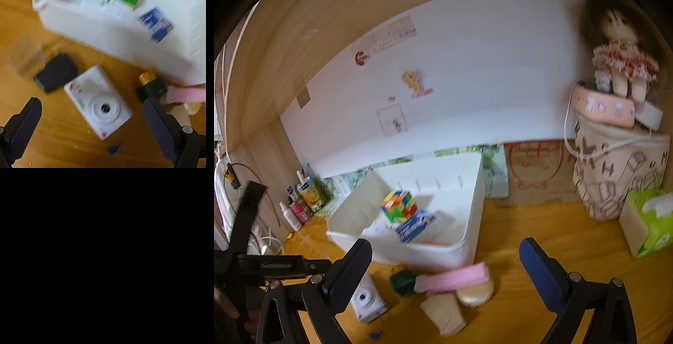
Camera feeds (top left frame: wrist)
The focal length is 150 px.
1. At what distance from the camera does the white bin at column 129, row 47 appear? Give it in cm.
17.7 centimeters
2. In this picture, how far from the camera is the blue packet at column 157, row 24? Give it in cm.
23.2 centimeters
3. How far away from the viewer does the black case at column 57, row 73 sit? Give it in cm.
18.4 centimeters
4. What's the range from the camera to point column 33, row 113? Give it in cm.
9.4 centimeters
